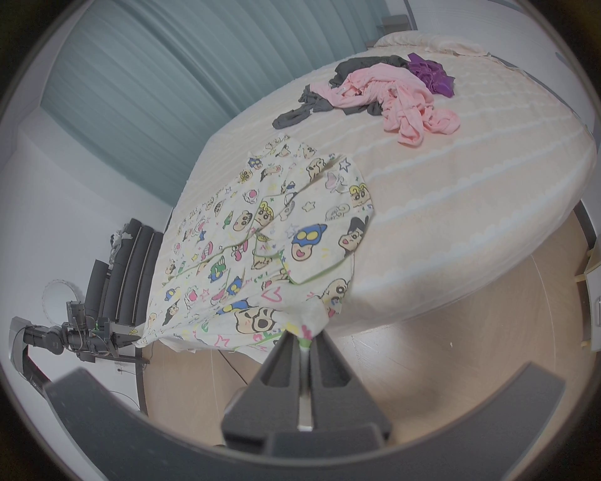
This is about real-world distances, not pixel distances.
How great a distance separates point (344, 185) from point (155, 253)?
227.3cm

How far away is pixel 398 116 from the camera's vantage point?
0.712 ft

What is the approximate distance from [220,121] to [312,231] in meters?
1.760

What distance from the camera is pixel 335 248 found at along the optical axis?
190 mm

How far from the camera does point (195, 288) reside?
11.89 inches

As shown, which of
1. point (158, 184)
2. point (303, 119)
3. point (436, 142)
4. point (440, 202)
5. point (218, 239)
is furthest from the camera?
point (158, 184)

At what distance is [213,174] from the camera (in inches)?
23.33

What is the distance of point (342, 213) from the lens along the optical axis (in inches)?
8.82

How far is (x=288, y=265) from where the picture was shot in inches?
7.93

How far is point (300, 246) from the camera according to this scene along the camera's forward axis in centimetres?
20.4

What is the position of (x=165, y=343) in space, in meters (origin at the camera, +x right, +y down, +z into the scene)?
(-0.534, 0.404, 0.455)

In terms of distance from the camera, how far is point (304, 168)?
0.948 ft

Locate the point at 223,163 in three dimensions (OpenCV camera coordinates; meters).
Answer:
(-0.312, -0.318, 0.589)

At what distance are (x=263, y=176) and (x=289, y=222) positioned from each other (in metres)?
0.183

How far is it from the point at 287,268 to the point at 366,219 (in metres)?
0.120

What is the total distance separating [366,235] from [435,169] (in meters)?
0.157

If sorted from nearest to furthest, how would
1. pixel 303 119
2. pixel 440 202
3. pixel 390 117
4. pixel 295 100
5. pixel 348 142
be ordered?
pixel 440 202
pixel 390 117
pixel 348 142
pixel 303 119
pixel 295 100

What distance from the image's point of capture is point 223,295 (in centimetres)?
25.9

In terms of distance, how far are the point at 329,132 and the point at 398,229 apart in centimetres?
30.2

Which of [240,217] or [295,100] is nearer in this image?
[240,217]

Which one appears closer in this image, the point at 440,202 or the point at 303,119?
the point at 440,202

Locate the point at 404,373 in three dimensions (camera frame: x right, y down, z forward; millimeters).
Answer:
(345, 435, 381)

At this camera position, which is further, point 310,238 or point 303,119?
point 303,119
